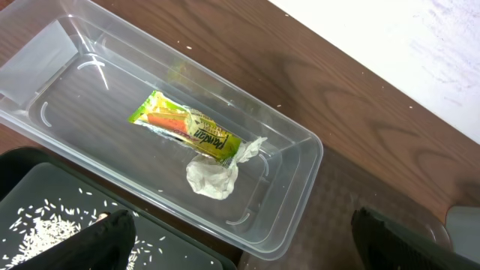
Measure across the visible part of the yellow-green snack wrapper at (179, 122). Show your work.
Actual size ≈ 13.4 cm
Opposite edges: (141, 105), (237, 149)
Size in the image = √((237 - 141)² + (149 - 105)²) = 106 px
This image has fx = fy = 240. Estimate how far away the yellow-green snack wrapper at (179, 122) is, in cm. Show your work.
Depth = focal length · actual size / size in the image = 240 · 13.4 / 106 = 30.3 cm
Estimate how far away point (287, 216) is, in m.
0.235
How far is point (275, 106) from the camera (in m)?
0.375
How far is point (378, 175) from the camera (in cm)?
38.9
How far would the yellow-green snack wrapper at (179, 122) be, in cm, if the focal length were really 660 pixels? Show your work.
Depth = focal length · actual size / size in the image = 660 · 13.4 / 106 = 83.4 cm
